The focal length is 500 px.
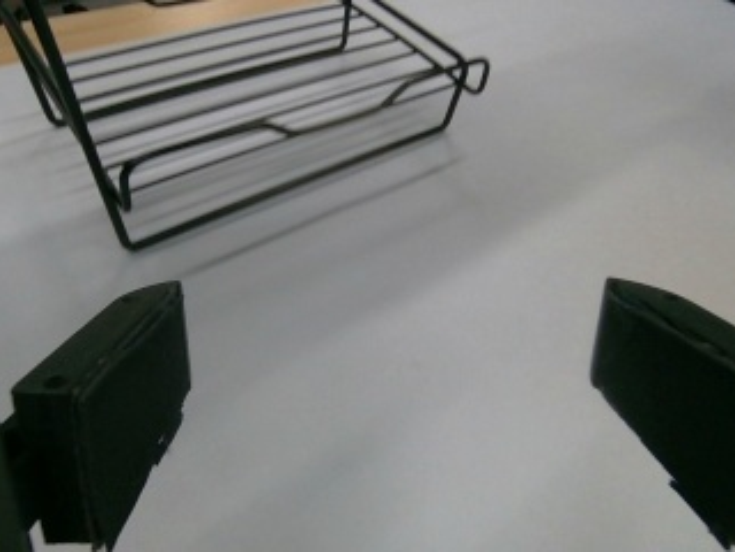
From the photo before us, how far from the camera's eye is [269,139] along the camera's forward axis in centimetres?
28.1

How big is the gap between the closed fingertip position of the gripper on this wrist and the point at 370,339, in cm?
9.6

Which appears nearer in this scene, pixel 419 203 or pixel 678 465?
pixel 678 465

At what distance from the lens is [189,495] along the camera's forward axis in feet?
0.523

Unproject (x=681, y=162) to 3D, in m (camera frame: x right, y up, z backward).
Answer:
(0.195, 0.071, -0.322)

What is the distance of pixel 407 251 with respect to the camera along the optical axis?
24.2 cm

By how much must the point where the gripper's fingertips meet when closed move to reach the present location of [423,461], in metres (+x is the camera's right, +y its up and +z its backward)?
(0.017, -0.058, -0.065)

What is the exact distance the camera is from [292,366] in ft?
0.637

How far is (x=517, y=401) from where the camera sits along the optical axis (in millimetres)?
199

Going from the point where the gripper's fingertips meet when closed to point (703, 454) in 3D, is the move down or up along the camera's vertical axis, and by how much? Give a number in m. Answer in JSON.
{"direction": "down", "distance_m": 0.018}

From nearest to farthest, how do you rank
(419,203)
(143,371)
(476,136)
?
(143,371), (419,203), (476,136)

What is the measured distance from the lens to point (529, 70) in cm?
37.4

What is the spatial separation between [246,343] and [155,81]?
0.656ft

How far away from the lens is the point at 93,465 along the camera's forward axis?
0.197 feet

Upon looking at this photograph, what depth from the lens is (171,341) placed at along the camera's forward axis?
8.2cm

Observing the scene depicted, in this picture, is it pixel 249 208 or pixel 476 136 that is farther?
pixel 476 136

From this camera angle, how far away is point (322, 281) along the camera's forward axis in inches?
8.78

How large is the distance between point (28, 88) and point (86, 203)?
112 mm

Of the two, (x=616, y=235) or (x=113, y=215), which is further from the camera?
(x=616, y=235)

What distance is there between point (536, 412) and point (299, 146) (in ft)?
0.603

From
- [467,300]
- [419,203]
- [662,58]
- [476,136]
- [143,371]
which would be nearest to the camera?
[143,371]

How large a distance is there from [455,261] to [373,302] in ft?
0.161

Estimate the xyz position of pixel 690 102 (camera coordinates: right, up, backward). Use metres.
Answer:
(0.234, 0.126, -0.375)

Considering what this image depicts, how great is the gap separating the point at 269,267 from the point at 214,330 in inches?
1.55

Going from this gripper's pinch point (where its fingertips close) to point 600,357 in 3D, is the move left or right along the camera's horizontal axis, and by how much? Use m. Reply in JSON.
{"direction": "right", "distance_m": 0.039}

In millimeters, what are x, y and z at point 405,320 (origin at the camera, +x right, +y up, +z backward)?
(16, -19, -216)

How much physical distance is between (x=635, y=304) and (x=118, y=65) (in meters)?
0.334
